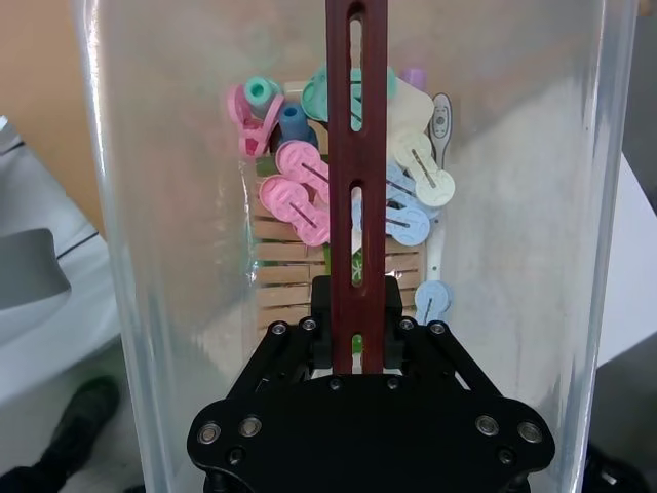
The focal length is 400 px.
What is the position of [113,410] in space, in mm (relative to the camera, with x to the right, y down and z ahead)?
(-551, 422, 1032)

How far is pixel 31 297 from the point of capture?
0.434 meters

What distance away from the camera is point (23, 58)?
422 millimetres

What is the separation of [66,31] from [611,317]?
2.157 ft

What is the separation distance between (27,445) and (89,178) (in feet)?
3.196

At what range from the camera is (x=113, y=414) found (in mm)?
1048

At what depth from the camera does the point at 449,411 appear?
0.364 ft

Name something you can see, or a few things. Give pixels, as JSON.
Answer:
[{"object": "pegs", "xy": [298, 195]}, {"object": "handle", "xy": [356, 155]}]

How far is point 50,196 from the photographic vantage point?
0.576 meters

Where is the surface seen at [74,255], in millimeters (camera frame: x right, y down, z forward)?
(-379, 12, 602)

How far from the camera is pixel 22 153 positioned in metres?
0.563

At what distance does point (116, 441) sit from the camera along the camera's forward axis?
108.0cm

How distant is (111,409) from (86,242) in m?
0.618

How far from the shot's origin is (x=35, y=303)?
0.438 m

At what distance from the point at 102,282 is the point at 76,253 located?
0.058m

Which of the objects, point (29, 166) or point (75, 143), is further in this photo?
point (29, 166)
